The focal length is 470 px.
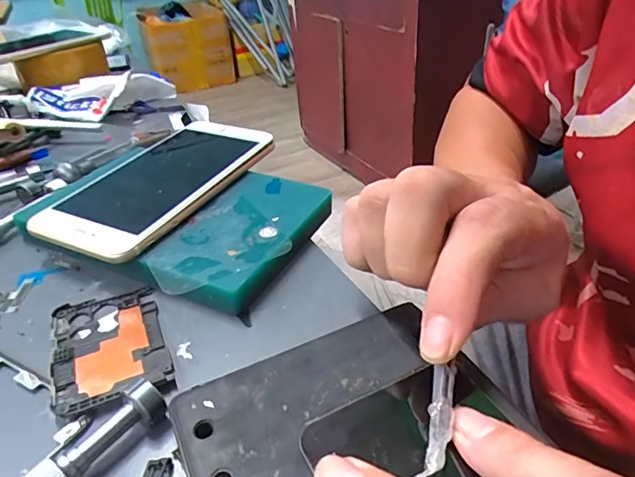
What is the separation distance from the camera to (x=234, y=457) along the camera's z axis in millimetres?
154

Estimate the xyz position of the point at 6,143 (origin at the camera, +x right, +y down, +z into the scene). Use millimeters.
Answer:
(-240, -73, 365)

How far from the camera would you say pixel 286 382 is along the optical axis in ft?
0.583

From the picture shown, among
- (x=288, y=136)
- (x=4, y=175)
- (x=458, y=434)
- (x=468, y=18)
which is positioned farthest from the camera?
(x=288, y=136)

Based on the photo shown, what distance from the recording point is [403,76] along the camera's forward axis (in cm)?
179.6

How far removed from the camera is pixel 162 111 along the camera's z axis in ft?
1.551

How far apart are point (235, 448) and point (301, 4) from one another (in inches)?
73.68

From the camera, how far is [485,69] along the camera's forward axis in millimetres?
406

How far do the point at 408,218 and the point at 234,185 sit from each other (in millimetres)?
160

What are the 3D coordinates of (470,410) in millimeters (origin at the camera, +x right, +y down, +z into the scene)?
(51, 57, 156)

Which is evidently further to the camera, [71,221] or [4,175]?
[4,175]

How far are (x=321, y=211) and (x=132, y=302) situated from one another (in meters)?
0.118

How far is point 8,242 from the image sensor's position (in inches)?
11.49

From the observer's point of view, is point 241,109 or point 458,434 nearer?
point 458,434

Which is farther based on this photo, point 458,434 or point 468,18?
point 468,18

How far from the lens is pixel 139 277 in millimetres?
250

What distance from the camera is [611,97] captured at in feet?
0.864

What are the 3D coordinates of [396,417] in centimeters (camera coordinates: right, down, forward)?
(2.7, 6.0, 15.9)

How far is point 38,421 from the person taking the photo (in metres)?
0.186

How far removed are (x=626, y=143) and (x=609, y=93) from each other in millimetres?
30

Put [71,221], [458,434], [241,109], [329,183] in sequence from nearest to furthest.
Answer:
[458,434], [71,221], [329,183], [241,109]

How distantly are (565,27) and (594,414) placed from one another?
261 mm

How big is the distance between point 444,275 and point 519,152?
24.7 centimetres
